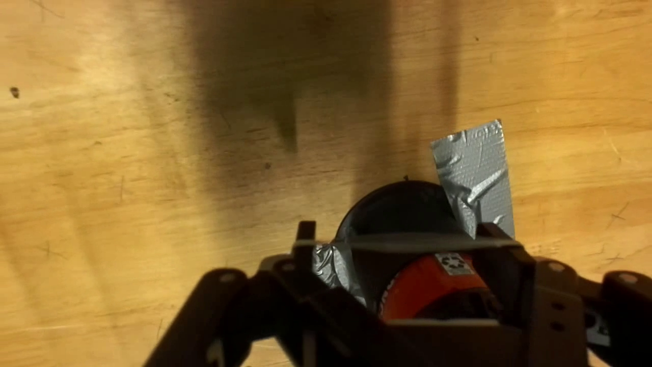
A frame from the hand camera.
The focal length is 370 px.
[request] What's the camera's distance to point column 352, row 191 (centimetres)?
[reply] 25cm.
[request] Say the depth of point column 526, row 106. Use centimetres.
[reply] 24cm.
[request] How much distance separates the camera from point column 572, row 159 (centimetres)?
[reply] 26cm.
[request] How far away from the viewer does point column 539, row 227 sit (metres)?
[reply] 0.28m.
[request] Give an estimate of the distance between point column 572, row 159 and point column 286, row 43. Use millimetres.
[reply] 211mm.
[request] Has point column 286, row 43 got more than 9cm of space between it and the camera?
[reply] Yes.
